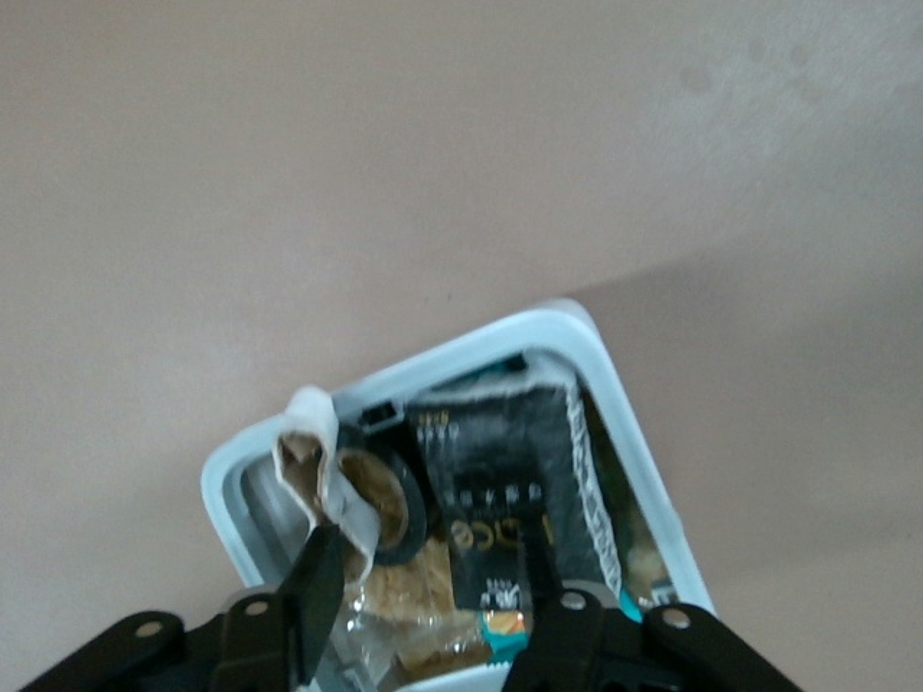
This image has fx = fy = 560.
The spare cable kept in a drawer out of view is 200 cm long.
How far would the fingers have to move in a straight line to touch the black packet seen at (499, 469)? Estimated at 3.6 cm.
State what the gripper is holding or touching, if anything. The gripper's fingers reach over the contents at the near side of the bin, but it isn't clear whether they are gripping or touching anything.
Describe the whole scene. A pale, rounded rectangular bin full of assorted items sits on a plain beige surface. Inside are a dark packet with printed lettering, a black ring-shaped roll, a crumpled white and brown piece and some clear wrapping. Two black gripper fingers come in from the bottom of the view.
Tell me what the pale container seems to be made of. Light-coloured plastic
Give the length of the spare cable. The spare cable is 200 cm long.
